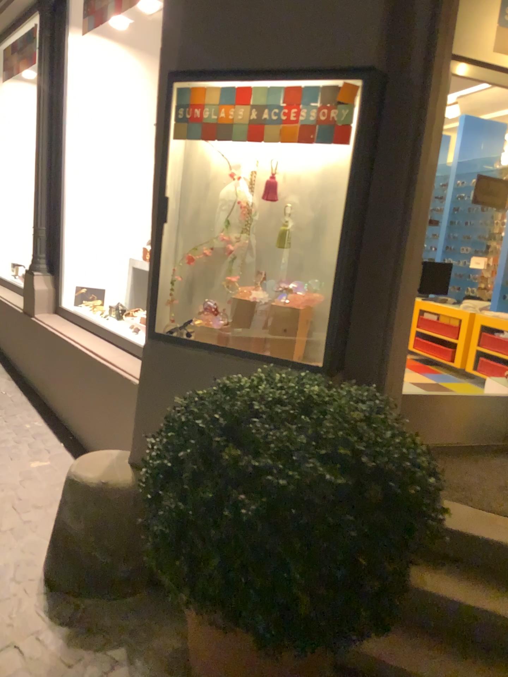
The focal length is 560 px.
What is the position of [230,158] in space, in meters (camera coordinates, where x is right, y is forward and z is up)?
(-0.09, 2.08, 0.64)

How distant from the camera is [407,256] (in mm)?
2029

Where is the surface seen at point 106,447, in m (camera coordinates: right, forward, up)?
(-0.77, 2.93, -0.61)

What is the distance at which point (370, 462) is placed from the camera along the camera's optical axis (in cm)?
130

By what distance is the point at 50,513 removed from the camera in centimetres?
248

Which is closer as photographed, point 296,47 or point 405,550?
point 405,550

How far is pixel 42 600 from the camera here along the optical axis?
198 centimetres

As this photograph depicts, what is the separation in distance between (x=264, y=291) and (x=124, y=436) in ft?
4.04

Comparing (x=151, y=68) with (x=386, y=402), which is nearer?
(x=386, y=402)

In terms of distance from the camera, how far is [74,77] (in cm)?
371

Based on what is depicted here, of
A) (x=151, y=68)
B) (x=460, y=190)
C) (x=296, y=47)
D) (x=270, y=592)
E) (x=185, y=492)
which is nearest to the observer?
(x=270, y=592)

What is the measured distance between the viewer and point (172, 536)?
126cm

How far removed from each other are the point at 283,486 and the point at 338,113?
1167 mm

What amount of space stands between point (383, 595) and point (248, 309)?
108 cm

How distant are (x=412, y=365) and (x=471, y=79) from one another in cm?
162

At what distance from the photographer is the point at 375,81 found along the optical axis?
1779 millimetres

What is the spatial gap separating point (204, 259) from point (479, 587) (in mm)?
1611

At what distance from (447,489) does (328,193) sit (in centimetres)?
158

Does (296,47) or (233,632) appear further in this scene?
(296,47)

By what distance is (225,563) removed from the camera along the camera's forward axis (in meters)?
1.17

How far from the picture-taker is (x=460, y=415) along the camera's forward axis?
3246 mm

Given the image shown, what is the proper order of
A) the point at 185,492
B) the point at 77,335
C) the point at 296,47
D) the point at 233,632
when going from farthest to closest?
1. the point at 77,335
2. the point at 296,47
3. the point at 233,632
4. the point at 185,492

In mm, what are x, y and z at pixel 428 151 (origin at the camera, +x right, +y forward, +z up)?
(651, 2066, 669)
